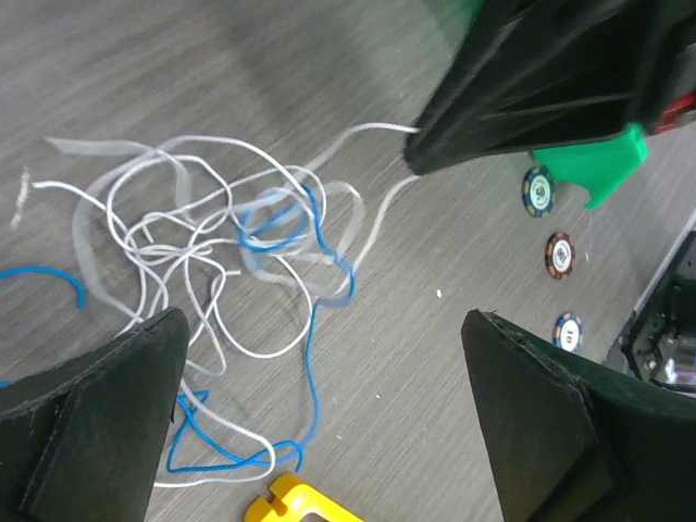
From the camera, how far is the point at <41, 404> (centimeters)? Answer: about 7.4 centimetres
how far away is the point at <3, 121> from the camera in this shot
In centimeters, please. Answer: about 18.4 centimetres
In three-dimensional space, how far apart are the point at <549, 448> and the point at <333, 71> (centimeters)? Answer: about 23.6 centimetres
